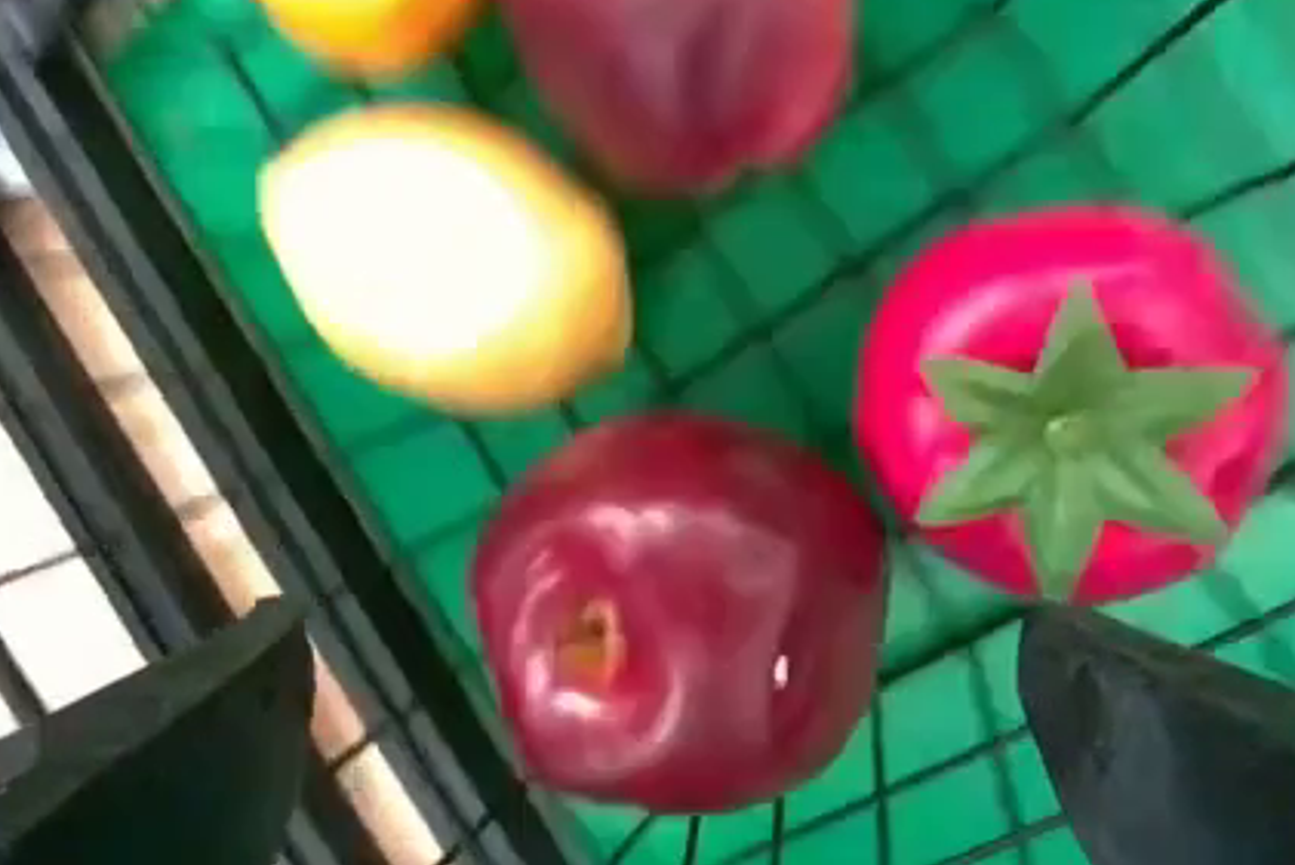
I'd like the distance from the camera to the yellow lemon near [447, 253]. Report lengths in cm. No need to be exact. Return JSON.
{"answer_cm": 19}
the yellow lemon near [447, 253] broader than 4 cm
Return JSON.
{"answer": true}
